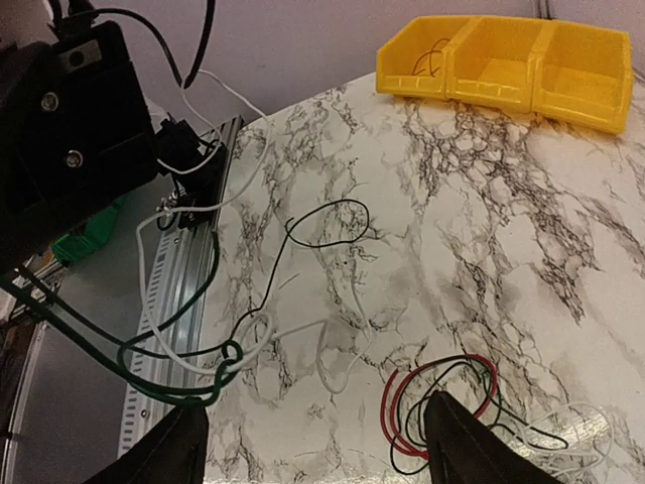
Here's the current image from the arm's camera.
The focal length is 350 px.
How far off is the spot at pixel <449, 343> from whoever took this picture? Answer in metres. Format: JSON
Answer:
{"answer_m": 0.266}
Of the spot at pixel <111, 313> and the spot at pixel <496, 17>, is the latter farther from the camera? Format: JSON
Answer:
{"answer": false}
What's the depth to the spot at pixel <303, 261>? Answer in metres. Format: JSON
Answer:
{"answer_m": 0.390}
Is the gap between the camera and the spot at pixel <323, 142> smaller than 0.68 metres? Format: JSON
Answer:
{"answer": true}
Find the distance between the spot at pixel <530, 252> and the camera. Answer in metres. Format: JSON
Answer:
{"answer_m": 0.277}
